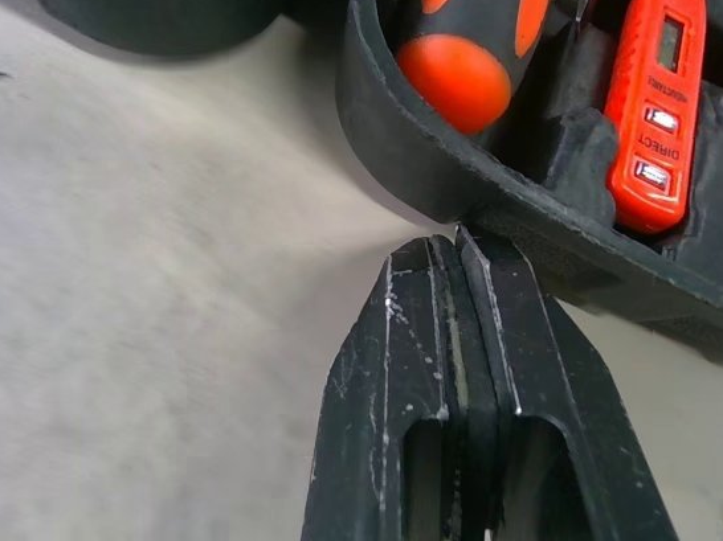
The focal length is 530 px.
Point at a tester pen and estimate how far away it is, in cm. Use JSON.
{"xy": [658, 80], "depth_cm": 10.9}
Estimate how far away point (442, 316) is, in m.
0.068
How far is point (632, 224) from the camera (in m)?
0.098
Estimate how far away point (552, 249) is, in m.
0.091
